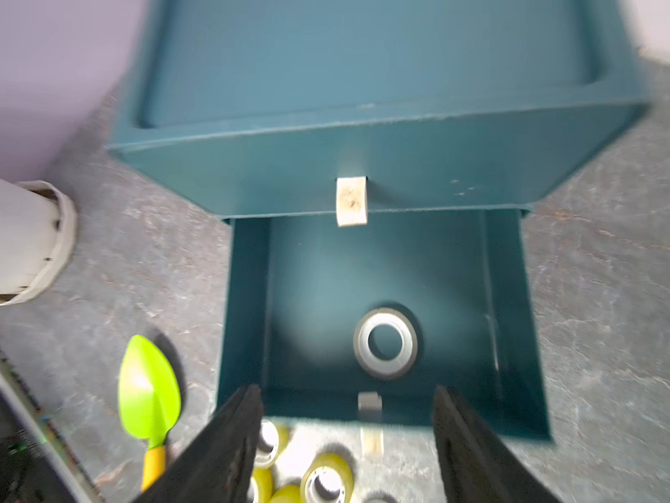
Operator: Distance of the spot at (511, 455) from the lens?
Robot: Around 0.066 metres.
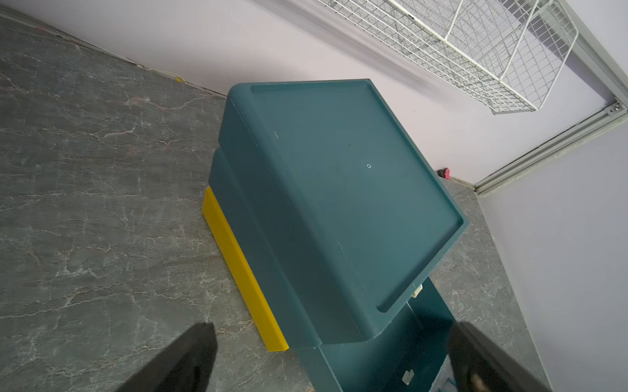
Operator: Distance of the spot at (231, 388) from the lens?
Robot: Around 0.296 metres.
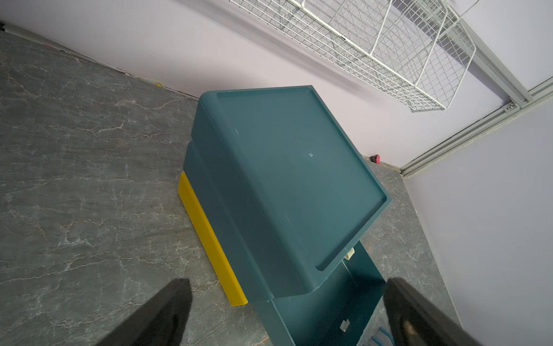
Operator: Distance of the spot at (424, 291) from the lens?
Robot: Around 0.564 metres.
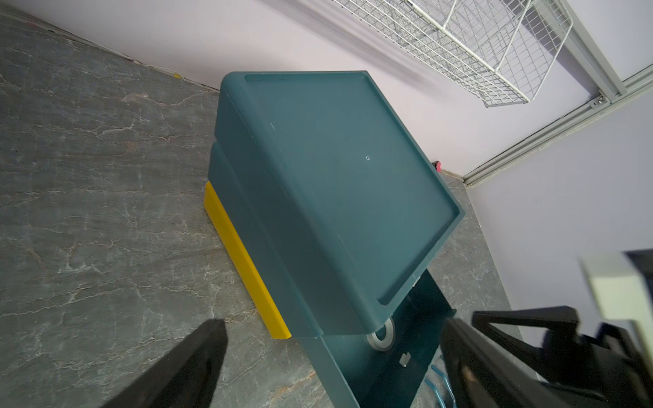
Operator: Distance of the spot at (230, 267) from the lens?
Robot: Around 0.325 metres.
